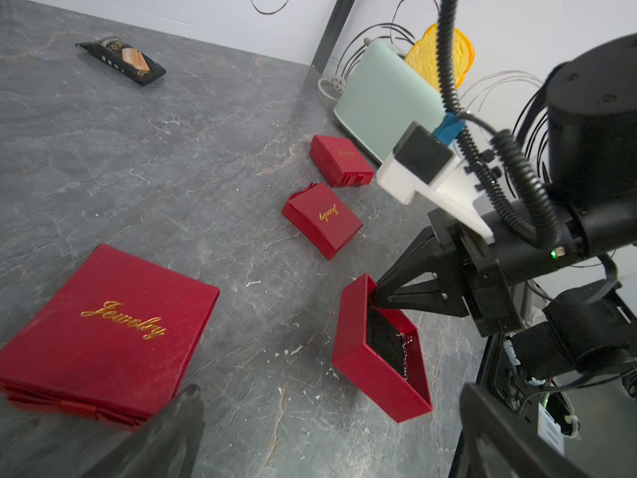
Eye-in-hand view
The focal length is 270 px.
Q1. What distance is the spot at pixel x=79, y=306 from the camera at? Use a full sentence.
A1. The spot at pixel x=79, y=306 is at a depth of 16.5cm.

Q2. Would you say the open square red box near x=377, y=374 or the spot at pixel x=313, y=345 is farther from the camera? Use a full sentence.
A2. Of the open square red box near x=377, y=374 and the spot at pixel x=313, y=345, the one sitting further away is the spot at pixel x=313, y=345.

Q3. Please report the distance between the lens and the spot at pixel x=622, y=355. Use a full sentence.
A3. The distance from the camera to the spot at pixel x=622, y=355 is 27.6cm.

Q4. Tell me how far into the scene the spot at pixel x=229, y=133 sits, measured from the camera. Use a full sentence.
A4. The range from the camera to the spot at pixel x=229, y=133 is 39.6cm.

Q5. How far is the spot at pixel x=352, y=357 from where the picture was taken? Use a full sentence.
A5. As far as I can tell, the spot at pixel x=352, y=357 is 19.5cm from the camera.

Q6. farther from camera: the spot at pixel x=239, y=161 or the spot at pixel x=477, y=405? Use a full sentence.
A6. Of the spot at pixel x=239, y=161 and the spot at pixel x=477, y=405, the one with the larger depth is the spot at pixel x=239, y=161.

